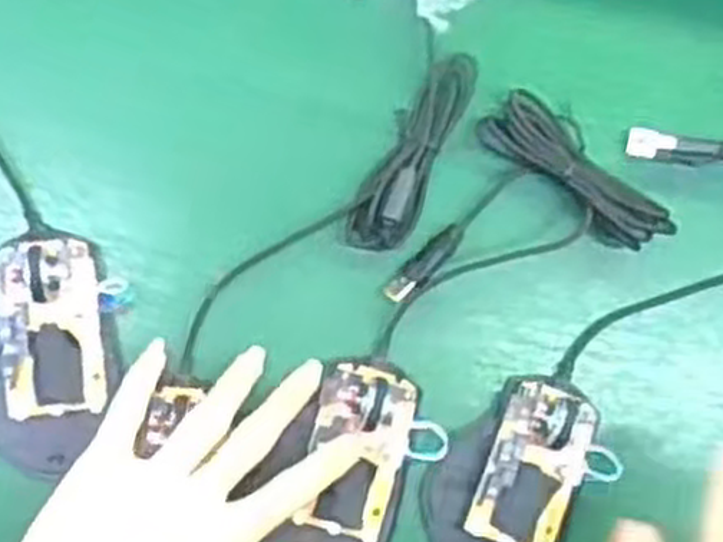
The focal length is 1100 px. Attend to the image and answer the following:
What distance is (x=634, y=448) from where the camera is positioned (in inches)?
21.79

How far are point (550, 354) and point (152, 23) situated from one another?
0.252 m

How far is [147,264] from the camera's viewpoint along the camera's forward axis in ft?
1.706

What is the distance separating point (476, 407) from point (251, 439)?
0.113 m

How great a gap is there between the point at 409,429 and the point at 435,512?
0.144ft

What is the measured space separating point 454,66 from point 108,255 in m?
0.188

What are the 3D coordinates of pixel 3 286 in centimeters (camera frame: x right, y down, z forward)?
(-16.3, 0.7, 50.0)

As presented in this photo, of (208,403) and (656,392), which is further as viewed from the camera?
(656,392)

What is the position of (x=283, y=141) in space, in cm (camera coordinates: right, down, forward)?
(-3.8, -6.3, 53.3)

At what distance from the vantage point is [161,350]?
51.3cm

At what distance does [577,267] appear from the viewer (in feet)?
1.792

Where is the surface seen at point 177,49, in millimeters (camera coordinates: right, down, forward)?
(-89, -107, 528)

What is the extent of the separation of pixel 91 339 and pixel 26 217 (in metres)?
0.064

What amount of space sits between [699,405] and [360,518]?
7.16 inches

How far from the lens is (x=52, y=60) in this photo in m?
0.518

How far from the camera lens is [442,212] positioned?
0.531 metres

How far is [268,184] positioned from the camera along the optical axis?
1.741 ft

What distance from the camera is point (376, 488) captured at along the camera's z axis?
52.5 centimetres

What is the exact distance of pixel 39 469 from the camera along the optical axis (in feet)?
1.647
